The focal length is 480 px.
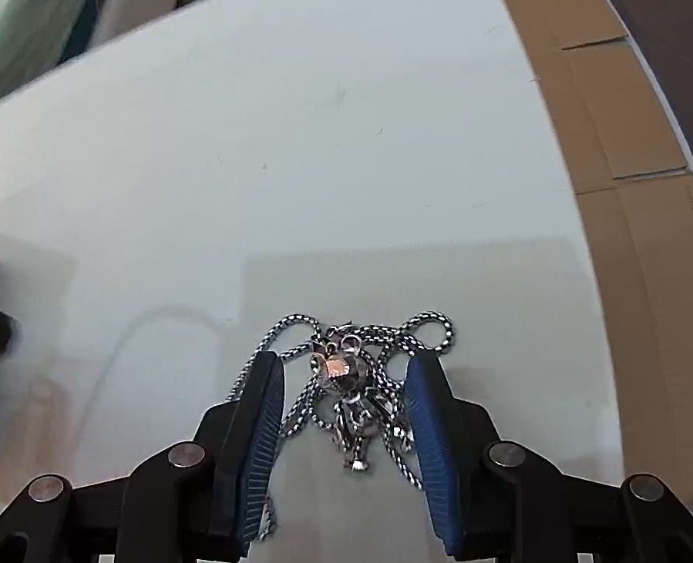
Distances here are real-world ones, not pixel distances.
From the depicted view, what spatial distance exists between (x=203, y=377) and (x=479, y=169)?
116 mm

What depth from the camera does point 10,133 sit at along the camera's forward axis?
24.7 cm

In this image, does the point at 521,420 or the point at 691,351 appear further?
the point at 691,351

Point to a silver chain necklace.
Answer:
(359,387)

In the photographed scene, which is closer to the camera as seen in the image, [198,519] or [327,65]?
[198,519]

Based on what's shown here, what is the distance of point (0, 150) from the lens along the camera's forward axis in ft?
0.81

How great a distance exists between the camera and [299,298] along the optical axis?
0.15m

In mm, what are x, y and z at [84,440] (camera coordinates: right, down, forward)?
(-105, 66, 163)

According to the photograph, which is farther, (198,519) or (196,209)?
(196,209)

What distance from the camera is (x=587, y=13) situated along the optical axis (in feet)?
2.11

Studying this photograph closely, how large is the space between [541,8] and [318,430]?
32.00 inches

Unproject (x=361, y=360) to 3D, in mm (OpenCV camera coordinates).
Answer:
(4, 24, 141)

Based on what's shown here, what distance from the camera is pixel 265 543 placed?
0.437 ft

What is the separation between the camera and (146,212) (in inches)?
7.32

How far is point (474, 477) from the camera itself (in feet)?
0.24

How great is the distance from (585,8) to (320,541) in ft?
2.83

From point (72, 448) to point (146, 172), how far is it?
0.12m

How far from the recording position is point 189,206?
0.18 m
